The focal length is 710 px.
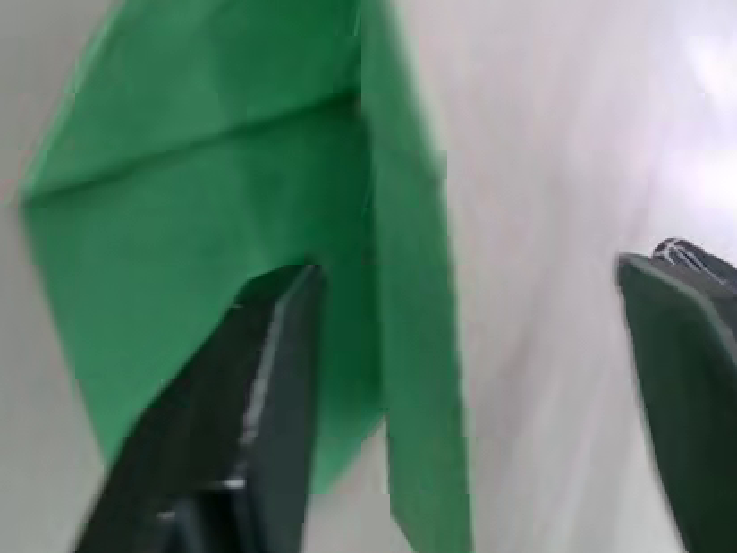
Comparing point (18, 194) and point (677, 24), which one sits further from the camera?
point (677, 24)

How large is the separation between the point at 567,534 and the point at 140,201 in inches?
8.15

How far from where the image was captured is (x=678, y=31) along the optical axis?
0.258m

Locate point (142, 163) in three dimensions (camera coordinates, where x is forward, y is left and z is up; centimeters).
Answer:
(10.1, 3.2, 1.6)

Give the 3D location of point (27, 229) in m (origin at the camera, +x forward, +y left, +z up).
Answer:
(0.092, 0.043, 0.006)

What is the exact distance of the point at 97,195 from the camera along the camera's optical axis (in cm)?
9.7

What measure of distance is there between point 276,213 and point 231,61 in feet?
0.087

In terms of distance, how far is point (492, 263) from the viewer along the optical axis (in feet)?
0.593

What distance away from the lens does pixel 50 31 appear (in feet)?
0.289

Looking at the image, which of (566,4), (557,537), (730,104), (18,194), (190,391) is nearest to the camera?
(190,391)

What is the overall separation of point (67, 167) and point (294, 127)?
0.132ft

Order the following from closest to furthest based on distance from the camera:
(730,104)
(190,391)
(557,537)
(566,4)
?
(190,391) → (566,4) → (557,537) → (730,104)

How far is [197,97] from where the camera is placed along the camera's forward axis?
10.5 centimetres

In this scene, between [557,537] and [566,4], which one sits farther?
[557,537]

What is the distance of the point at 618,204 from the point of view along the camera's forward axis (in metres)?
0.241

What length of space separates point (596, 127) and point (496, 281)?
0.070 metres

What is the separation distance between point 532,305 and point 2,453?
0.469 feet

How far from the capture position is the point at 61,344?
9.7cm

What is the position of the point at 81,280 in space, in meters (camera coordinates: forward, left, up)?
(0.098, 0.039, 0.000)

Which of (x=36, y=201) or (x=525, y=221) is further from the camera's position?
(x=525, y=221)

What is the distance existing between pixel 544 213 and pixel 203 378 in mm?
148

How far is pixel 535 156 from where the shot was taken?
0.623ft

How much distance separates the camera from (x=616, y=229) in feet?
0.797
